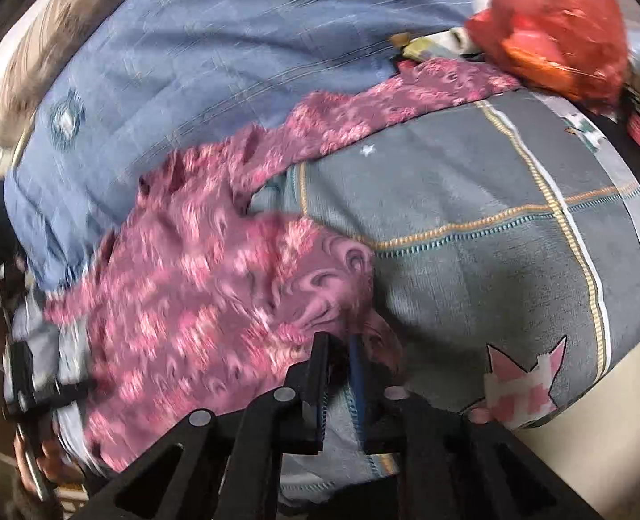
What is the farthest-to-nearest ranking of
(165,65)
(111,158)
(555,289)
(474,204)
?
1. (111,158)
2. (165,65)
3. (474,204)
4. (555,289)

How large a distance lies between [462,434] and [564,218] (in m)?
0.191

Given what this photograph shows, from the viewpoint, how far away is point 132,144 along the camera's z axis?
433mm

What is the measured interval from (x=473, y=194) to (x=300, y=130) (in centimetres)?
24.0

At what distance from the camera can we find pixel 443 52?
1.051 ft

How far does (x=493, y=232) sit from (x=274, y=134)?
346mm

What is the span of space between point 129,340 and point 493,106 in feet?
1.767

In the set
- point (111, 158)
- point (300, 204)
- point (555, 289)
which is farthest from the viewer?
point (111, 158)

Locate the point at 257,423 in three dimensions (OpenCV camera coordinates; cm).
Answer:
(-1.7, 4.3, 6.3)

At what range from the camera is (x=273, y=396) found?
75 millimetres

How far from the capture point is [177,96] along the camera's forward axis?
15.40 inches

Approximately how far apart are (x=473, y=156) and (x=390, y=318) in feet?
0.570

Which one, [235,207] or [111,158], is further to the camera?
[111,158]

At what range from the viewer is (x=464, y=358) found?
0.152m

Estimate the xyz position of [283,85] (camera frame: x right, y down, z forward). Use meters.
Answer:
(-0.065, -0.298, 0.397)

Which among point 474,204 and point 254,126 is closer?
point 474,204

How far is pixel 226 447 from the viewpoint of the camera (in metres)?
0.063

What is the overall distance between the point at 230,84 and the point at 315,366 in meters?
0.480

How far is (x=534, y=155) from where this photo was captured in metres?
0.188

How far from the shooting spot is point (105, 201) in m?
0.490

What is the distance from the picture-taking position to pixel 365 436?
0.205ft

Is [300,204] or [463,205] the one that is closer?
[463,205]

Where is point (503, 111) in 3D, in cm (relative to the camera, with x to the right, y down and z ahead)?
(21.0, -17.6, 23.3)
